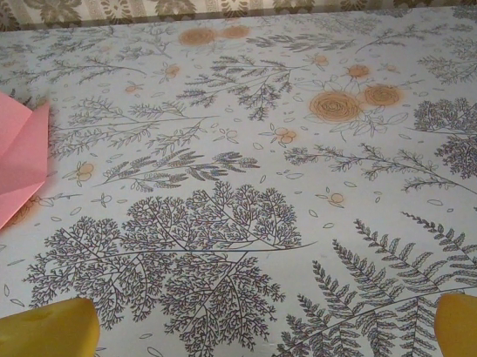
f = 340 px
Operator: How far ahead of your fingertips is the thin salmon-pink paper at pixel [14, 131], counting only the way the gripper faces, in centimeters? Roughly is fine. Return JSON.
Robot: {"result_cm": 19}
